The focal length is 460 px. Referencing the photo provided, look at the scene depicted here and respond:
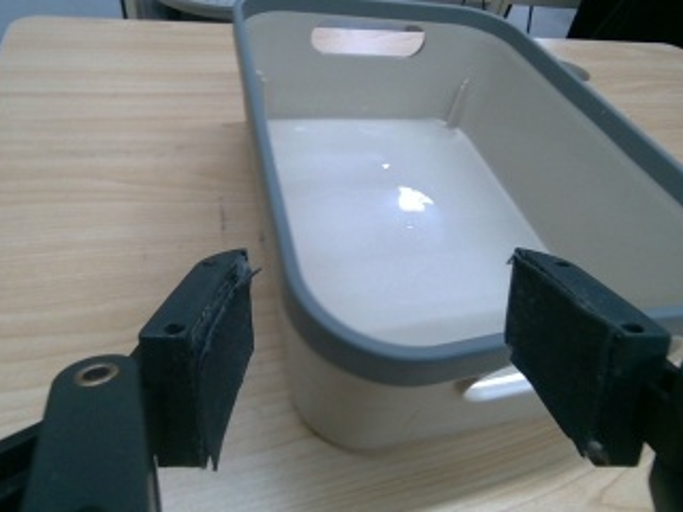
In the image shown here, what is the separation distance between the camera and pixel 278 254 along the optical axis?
142mm

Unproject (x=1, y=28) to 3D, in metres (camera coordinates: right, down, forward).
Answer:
(-0.835, -0.558, 1.112)

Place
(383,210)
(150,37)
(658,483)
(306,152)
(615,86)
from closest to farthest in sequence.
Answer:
(658,483), (383,210), (306,152), (150,37), (615,86)

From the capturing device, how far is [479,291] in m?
0.264

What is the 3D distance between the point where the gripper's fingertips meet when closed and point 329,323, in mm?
18

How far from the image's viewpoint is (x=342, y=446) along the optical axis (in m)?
0.192

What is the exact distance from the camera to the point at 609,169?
24.9 centimetres

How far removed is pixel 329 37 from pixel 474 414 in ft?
1.357

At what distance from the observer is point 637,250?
9.25 inches

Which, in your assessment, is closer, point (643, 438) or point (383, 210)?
point (643, 438)

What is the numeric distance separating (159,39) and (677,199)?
0.414 m

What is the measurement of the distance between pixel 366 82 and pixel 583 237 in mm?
187

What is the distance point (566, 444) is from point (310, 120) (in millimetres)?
268

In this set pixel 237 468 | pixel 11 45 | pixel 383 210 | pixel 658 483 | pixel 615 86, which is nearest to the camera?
pixel 658 483

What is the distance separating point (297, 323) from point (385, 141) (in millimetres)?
246

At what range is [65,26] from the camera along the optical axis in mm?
404

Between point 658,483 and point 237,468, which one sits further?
point 237,468

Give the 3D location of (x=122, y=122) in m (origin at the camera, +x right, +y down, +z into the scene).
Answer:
(-0.153, -0.094, 0.320)

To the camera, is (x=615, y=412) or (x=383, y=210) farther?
(x=383, y=210)

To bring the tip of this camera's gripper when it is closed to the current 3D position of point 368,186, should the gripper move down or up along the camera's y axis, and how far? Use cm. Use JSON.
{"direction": "up", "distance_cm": 5.4}

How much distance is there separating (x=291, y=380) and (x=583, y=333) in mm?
135

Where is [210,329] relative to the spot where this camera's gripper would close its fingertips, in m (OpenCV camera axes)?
(-0.029, 0.004, -0.039)

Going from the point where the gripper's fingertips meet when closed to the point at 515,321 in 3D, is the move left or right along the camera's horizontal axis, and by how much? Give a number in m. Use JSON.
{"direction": "right", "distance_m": 0.029}

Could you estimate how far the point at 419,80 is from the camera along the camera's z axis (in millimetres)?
355

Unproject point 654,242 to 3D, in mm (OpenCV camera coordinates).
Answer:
(152, -7, 226)

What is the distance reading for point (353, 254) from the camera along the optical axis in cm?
26.7

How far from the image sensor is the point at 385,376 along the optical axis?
12.7 cm
